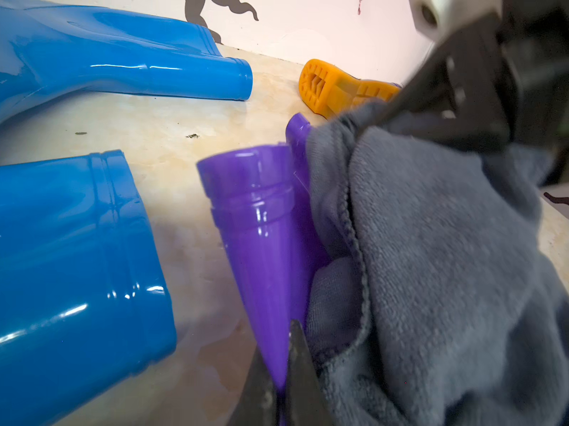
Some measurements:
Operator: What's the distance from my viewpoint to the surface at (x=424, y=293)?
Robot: Roughly 8.2 cm
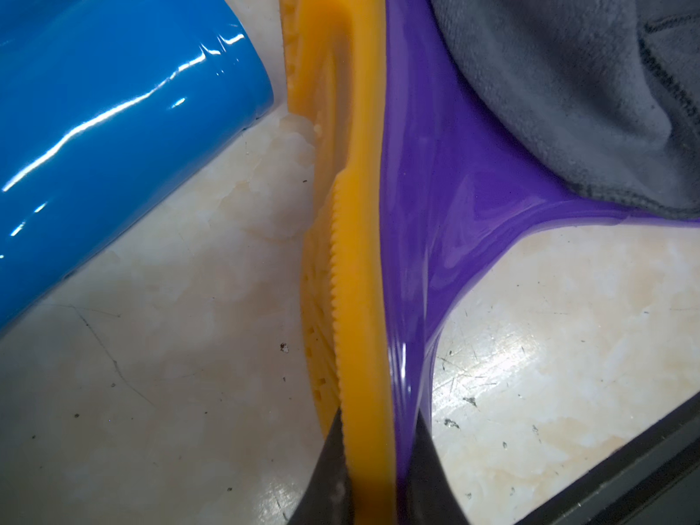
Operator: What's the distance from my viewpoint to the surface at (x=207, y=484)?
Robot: Roughly 13.7 cm
